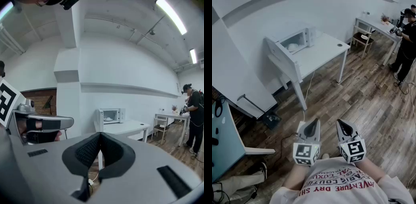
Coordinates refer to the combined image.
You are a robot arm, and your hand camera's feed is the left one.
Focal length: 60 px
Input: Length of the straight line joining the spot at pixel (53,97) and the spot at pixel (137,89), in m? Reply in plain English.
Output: The distance from the spot at pixel (53,97) to the spot at pixel (137,89) is 1.897 metres.
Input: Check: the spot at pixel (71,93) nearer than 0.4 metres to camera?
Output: no
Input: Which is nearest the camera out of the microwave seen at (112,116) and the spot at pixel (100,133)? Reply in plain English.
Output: Of the microwave seen at (112,116) and the spot at pixel (100,133), the camera is closer to the spot at pixel (100,133).
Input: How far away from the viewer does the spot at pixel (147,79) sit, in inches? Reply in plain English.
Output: From the lens, the spot at pixel (147,79) is about 51.5 inches away.
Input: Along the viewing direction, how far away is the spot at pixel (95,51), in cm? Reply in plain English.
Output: The spot at pixel (95,51) lies at roughly 106.8 centimetres from the camera.
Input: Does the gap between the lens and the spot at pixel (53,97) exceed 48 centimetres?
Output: yes
